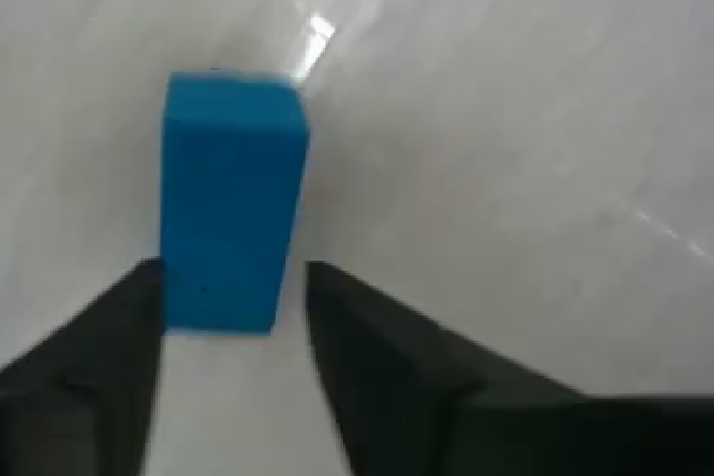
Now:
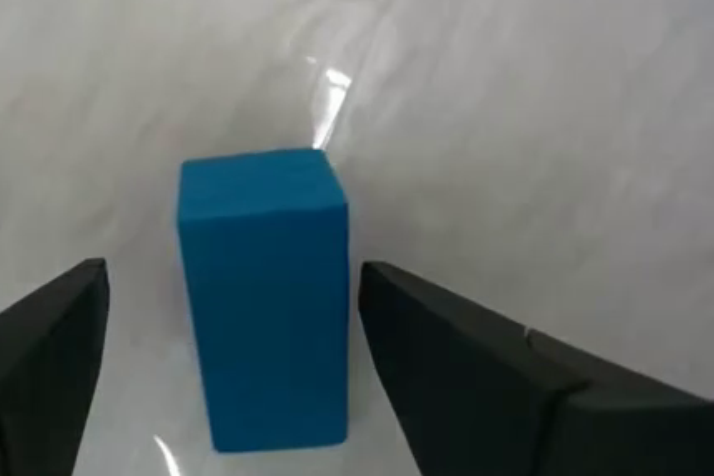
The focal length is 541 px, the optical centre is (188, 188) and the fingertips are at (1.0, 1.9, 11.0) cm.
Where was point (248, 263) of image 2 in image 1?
[218, 167]
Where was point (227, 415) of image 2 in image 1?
[177, 294]
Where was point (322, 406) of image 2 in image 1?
[255, 302]
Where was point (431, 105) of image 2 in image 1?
[398, 65]
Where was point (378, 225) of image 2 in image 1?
[332, 159]
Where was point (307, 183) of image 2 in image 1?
[278, 112]
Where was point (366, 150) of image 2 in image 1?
[334, 94]
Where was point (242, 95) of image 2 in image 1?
[234, 22]
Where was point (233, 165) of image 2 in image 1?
[217, 85]
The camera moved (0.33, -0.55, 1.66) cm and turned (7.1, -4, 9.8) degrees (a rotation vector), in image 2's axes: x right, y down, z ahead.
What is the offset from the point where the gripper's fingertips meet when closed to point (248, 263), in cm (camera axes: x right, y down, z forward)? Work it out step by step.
In image 1: (218, 167)
Lens distortion: small
With the camera's turn undone = (218, 167) rotated by (-7.1, 4, -9.8) degrees = (258, 226)
Disparity in y = 226 − 263 = -37 px
Pixels from centre = 226 − 188 = 38 px
Depth = (focal length × move down − pixels from centre × move ahead) ÷ disparity = (541 × (-0.55) − 38 × 1.66) ÷ (-37) = (-297.55 − 63.08) ÷ (-37) = -360.63 ÷ (-37) = 9.7 cm
Right of the camera = (x − centre x) × depth ÷ focal length = (248 − 188) × 9.7 ÷ 541 = 1.1 cm
Down from the camera = (y − centre y) × depth ÷ focal length = (263 − 188) × 9.7 ÷ 541 = 1.3 cm
From the fingertips = (right, down, depth) − fingertips = (1.1, 1.3, 9.7) − (1.0, 1.9, 11.0) = (0.1, -0.6, -1.3) cm
Between the fingers? yes
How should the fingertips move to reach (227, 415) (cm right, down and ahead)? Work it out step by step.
In image 1: (177, 294)
Lens distortion: small
With the camera's turn undone = (177, 294) rotated by (-7.1, 4, -9.8) degrees = (240, 363)
Disparity in y = 363 − 415 = -52 px
Pixels from centre = 363 − 188 = 175 px
Depth = (focal length × move down − pixels from centre × move ahead) ÷ disparity = (541 × (-0.55) − 175 × 1.66) ÷ (-52) = (-297.55 − 290.5) ÷ (-52) = -588.05 ÷ (-52) = 11.3 cm
Right of the camera = (x − centre x) × depth ÷ focal length = (227 − 188) × 11.3 ÷ 541 = 0.8 cm
Down from the camera = (y − centre y) × depth ÷ focal length = (415 − 188) × 11.3 ÷ 541 = 4.7 cm
From the fingertips = (right, down, depth) − fingertips = (0.8, 4.7, 11.3) − (1.0, 1.9, 11.0) = (-0.2, 2.8, 0.3) cm
Between the fingers? no
